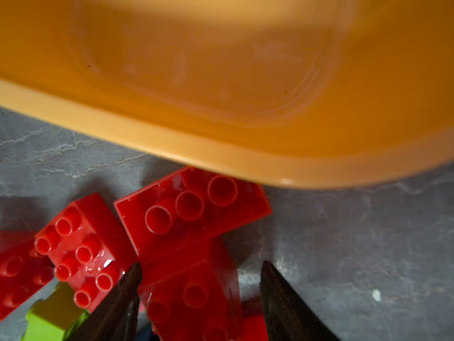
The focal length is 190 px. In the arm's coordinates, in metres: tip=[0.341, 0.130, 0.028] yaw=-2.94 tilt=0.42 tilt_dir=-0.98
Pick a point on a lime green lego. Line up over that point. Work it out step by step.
Lime green lego: pixel (55, 316)
Going straight down, the gripper lands at: (196, 275)
Offset right in the image ≈ -0.070 m
Offset up in the image ≈ -0.020 m
Image right, in the arm's axes = (cos(yaw), sin(yaw)) = (cos(-2.94), sin(-2.94)) = (-0.980, -0.200)
Image up, in the arm's axes = (-sin(yaw), cos(yaw)) = (0.200, -0.980)
Move = offset right × image right + offset up × image up = -0.070 × (-0.980, -0.200) + (-0.020) × (0.200, -0.980) = (0.065, 0.034) m
New position = tip + move = (0.341, 0.130) + (0.065, 0.034) = (0.406, 0.164) m
Length of the move = √(0.065² + 0.034²) = 0.073 m
Lined up to begin with (within 0.02 m)? 0.073 ≥ 0.02, so no
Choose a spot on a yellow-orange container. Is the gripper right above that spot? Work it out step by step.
Yellow-orange container: pixel (320, 94)
Going straight down, the gripper lands at: (196, 275)
Offset right in the image ≈ 0.055 m
Offset up in the image ≈ 0.082 m
Image right, in the arm's axes = (cos(yaw), sin(yaw)) = (cos(-2.94), sin(-2.94)) = (-0.980, -0.200)
Image up, in the arm's axes = (-sin(yaw), cos(yaw)) = (0.200, -0.980)
Move = offset right × image right + offset up × image up = 0.055 × (-0.980, -0.200) + 0.082 × (0.200, -0.980) = (-0.037, -0.091) m
New position = tip + move = (0.341, 0.130) + (-0.037, -0.091) = (0.304, 0.039) m
Length of the move = √((-0.037)² + (-0.091)²) = 0.098 m
Lined up (within 0.02 m)? 0.098 ≥ 0.02, so no
